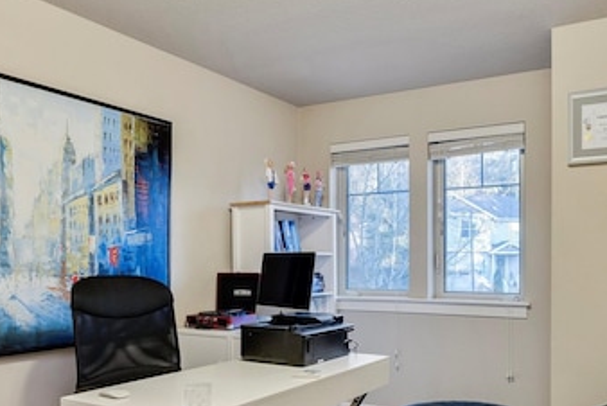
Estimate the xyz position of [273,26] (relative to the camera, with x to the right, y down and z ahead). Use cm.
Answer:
(-13, -93, 316)

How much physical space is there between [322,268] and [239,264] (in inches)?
26.2

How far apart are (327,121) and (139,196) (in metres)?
1.76

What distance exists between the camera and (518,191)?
142 inches

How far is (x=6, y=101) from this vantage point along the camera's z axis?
9.28ft

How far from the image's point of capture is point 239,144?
4.10 meters

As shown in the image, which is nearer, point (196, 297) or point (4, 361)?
point (4, 361)

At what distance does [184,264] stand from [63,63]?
1.25 metres

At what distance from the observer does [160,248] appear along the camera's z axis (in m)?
3.40

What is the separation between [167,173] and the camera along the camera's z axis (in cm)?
351

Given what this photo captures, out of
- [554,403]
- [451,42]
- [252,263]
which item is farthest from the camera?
[252,263]

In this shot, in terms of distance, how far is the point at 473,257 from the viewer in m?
3.77

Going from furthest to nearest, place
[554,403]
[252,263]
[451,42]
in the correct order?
[252,263] > [451,42] > [554,403]

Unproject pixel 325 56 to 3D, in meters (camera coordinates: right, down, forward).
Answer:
(0.16, -0.89, 3.55)

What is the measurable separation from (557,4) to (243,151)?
7.50 feet

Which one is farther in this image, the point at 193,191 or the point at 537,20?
the point at 193,191

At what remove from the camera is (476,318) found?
142 inches

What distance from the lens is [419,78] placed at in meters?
3.85

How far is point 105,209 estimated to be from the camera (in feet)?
10.3

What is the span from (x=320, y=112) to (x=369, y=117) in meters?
0.46

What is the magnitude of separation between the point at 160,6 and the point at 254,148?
1377mm

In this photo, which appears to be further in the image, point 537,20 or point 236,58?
point 236,58

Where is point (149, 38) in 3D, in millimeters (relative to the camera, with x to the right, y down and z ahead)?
(-837, -909, 3453)
